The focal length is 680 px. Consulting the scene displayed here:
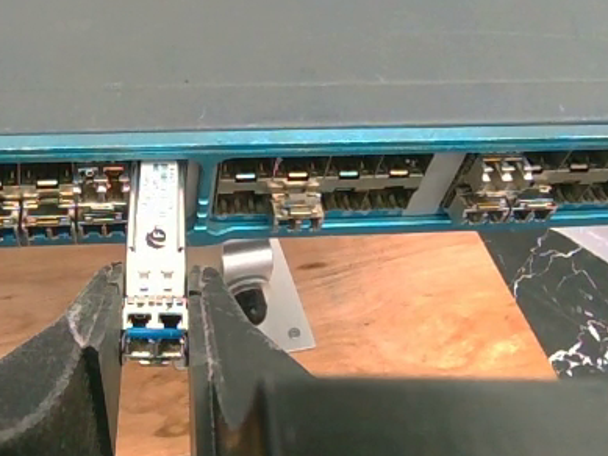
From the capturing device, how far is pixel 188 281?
131mm

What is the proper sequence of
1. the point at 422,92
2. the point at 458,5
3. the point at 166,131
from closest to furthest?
the point at 166,131
the point at 422,92
the point at 458,5

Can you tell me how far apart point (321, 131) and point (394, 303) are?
36.3 centimetres

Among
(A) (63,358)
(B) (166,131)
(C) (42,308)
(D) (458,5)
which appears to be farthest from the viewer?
(C) (42,308)

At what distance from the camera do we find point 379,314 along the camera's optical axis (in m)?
0.512

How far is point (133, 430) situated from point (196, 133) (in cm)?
30.4

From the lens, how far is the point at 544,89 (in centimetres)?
19.8

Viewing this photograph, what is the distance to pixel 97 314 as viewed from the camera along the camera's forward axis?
0.351 ft

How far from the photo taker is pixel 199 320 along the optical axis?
0.106 metres

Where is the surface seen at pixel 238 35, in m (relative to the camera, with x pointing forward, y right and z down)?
(0.189, -0.019, -0.055)

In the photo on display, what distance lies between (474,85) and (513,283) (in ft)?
1.336

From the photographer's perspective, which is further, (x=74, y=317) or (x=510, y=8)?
(x=510, y=8)

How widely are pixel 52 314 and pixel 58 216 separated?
0.307 metres

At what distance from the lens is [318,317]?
0.497m

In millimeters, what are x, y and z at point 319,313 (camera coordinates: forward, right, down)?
(500, 9, 61)

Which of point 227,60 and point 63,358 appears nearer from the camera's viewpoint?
point 63,358

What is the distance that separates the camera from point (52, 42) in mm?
174

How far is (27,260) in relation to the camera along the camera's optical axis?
0.465 meters

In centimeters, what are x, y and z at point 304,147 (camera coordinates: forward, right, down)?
(17.0, -0.1, -2.0)

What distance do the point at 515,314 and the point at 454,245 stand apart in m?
0.069

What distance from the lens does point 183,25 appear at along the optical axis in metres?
0.188

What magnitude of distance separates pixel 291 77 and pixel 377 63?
26 millimetres

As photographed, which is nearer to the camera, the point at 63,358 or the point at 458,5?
the point at 63,358
